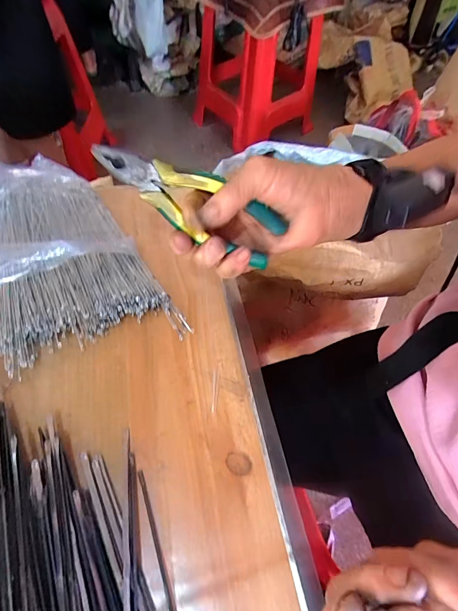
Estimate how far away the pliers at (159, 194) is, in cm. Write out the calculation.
Edge pixels: (92, 147), (268, 258)
True span across the view ~ 16.6 cm
Span in pixels = sqrt((268 - 92)**2 + (258 - 147)**2) = 208 px
Focal length ~ 330 px
Distance from the camera = focal length * true span / span in pixels = 330 * 16.6 / 208 = 26.3 cm
